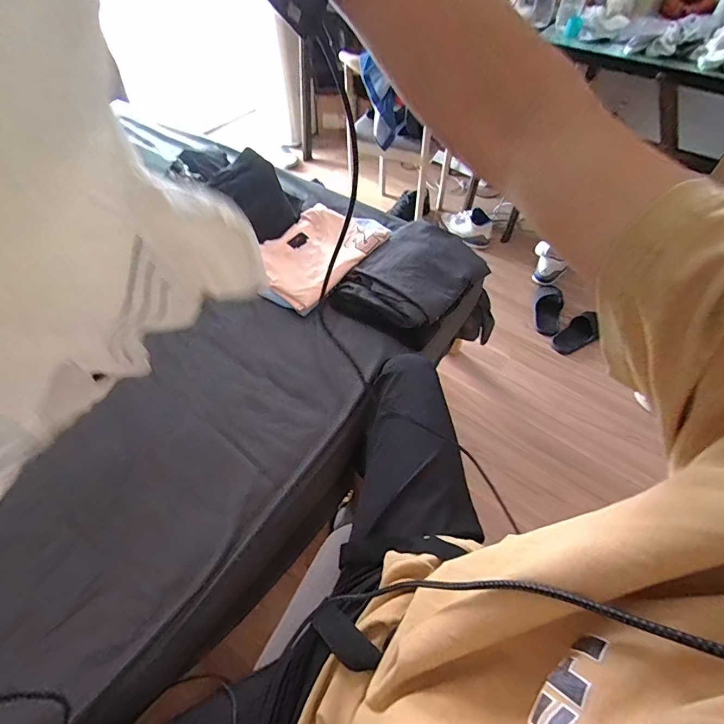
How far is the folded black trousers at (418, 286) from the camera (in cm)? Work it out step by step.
Edges: (451, 234), (368, 325)
True size ≈ 30.7 cm
Size in pixels = √((451 - 368)² + (325 - 234)²) = 123 px
Focal length ≈ 410 px
Distance from the camera = focal length · true size / size in pixels = 410 · 30.7 / 123 = 102.3 cm
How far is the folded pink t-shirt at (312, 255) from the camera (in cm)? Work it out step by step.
Edges: (279, 304), (371, 219)
True size ≈ 33.7 cm
Size in pixels = √((371 - 279)² + (304 - 219)²) = 125 px
Distance from the camera = focal length · true size / size in pixels = 410 · 33.7 / 125 = 110.5 cm
